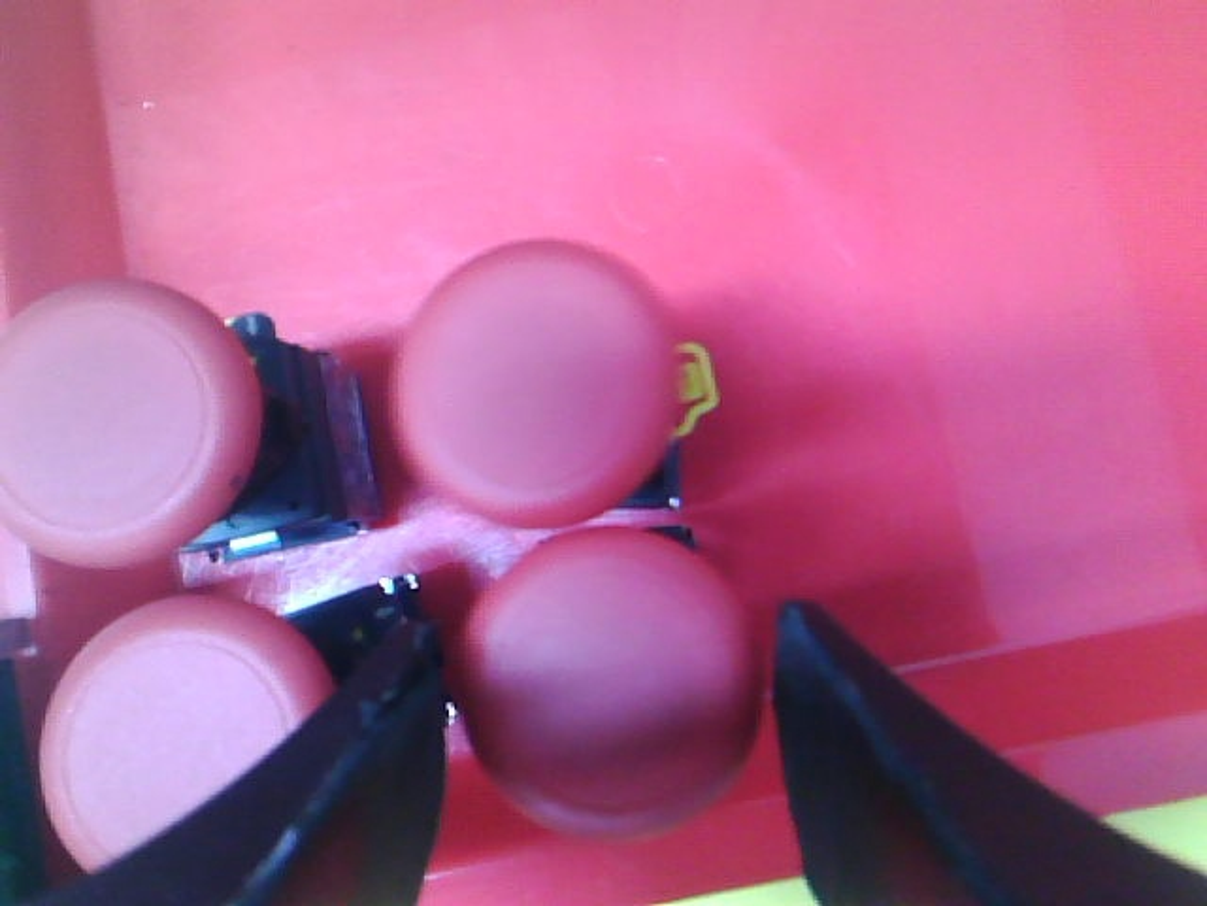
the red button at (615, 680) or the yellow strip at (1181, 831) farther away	the yellow strip
